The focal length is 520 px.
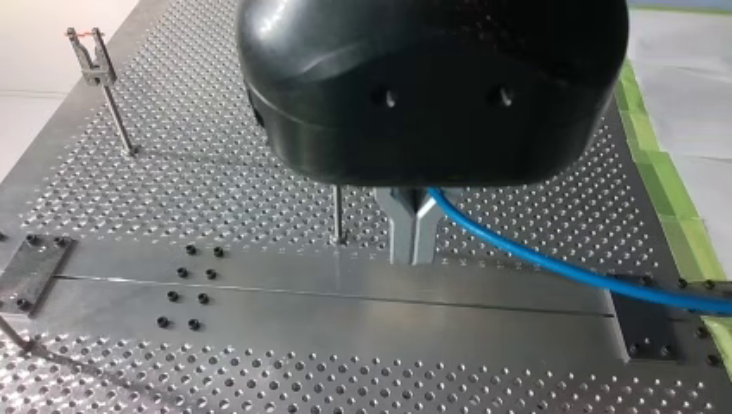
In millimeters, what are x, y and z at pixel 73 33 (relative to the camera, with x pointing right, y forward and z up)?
(-309, 549, 193)

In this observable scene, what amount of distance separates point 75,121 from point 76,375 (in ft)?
1.28

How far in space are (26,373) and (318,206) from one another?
12.95 inches

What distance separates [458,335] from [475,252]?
0.11 meters

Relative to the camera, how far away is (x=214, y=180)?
650 mm

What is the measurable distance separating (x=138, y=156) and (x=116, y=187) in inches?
2.30

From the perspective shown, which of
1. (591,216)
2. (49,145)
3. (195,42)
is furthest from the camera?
(195,42)

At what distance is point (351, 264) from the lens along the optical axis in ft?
1.86

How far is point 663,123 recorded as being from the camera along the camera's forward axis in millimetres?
756

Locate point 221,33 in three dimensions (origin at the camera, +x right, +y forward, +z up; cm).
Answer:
(-24.9, 88.4, 31.1)

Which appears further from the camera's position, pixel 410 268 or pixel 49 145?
pixel 49 145

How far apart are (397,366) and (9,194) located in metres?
0.50

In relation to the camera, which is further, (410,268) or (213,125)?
(213,125)

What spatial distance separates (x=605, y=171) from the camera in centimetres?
68.0

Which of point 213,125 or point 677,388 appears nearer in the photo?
point 677,388

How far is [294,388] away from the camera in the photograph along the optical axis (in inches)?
18.74

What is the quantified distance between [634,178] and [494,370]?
1.133 ft

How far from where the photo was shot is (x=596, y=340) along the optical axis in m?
0.51

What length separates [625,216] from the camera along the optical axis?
2.058 feet

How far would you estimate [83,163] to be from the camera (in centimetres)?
66.3

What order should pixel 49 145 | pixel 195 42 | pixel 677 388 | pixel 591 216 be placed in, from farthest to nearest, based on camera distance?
pixel 195 42 → pixel 49 145 → pixel 591 216 → pixel 677 388

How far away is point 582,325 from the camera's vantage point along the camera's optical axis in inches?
20.71

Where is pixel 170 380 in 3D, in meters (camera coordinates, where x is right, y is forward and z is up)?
(-0.180, 0.474, -0.146)
